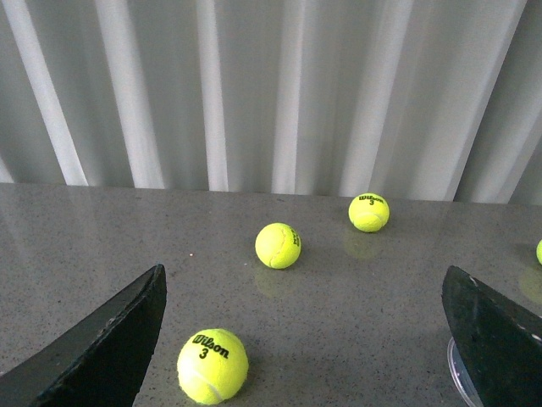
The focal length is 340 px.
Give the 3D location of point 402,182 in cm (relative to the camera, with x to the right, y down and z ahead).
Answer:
(27.9, -5.4, 71.4)

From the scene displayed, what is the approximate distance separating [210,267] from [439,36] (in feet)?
1.748

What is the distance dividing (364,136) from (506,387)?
60.8cm

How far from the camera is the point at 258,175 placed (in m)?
0.719

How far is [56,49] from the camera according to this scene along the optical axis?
1.832 ft

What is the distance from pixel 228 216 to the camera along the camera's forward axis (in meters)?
0.624

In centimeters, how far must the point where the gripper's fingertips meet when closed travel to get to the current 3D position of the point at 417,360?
35.9

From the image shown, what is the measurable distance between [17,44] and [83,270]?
39.5cm

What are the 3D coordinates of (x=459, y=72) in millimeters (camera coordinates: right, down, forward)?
(329, -237, 584)

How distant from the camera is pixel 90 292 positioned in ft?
1.476

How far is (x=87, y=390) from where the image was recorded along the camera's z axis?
0.064 m

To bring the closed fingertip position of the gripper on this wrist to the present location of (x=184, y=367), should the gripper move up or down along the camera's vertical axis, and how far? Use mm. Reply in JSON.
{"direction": "down", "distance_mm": 126}

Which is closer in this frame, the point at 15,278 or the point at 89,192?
the point at 15,278

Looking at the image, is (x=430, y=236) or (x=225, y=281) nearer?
(x=225, y=281)

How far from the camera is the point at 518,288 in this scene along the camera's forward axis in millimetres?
496

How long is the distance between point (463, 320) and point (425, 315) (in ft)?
1.315

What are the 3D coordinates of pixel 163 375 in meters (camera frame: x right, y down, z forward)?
(-0.114, 0.176, 0.356)

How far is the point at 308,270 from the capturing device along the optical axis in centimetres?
51.0

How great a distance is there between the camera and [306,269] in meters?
0.512

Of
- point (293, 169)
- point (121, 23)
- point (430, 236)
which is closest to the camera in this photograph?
point (121, 23)

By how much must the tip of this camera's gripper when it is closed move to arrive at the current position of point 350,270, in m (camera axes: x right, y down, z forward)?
(0.112, 0.072, 0.413)

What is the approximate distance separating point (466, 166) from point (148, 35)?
0.656m

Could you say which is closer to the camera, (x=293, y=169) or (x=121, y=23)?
(x=121, y=23)

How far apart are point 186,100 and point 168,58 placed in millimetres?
78

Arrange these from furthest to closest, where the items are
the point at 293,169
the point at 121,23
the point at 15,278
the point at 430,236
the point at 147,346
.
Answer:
the point at 293,169 → the point at 430,236 → the point at 121,23 → the point at 15,278 → the point at 147,346

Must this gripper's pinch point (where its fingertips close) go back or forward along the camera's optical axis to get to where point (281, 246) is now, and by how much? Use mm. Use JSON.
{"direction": "forward", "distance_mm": 370}

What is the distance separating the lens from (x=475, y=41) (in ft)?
1.818
